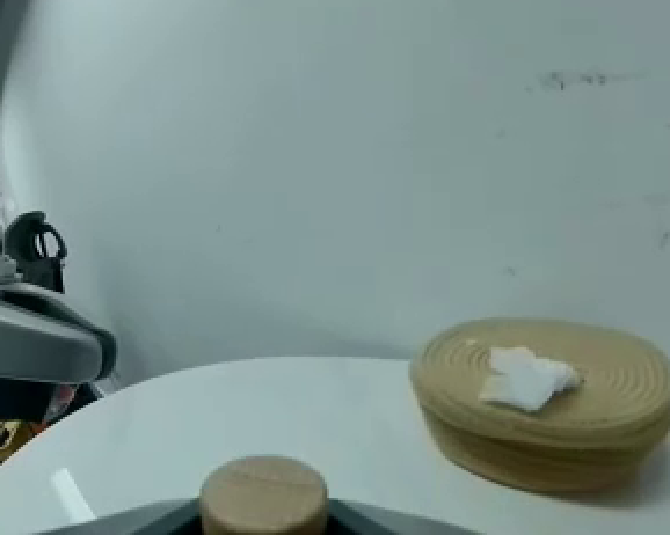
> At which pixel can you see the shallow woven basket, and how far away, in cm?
(548, 404), 22.4 centimetres
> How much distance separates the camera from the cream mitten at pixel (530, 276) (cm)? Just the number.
not in frame
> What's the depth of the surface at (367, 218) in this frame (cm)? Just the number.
49.2
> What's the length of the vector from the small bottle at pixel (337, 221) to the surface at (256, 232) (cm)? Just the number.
small bottle not found
